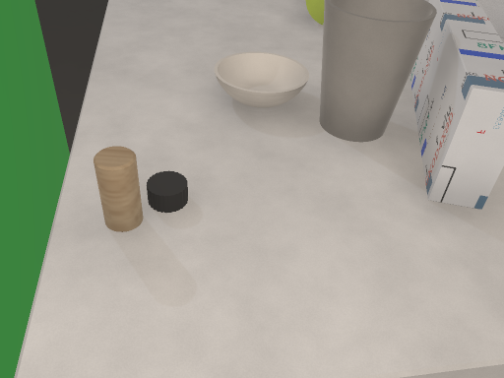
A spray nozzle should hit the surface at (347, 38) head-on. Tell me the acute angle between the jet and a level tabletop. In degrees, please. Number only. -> 7
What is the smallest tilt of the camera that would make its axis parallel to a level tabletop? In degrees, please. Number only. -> 39
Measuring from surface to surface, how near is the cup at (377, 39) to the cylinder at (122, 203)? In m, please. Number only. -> 0.17
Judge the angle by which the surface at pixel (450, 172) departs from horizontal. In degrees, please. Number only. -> 90
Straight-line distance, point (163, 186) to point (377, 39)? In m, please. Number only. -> 0.17
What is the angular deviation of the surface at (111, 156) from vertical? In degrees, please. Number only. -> 90
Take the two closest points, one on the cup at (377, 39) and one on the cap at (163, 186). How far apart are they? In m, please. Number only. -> 0.14
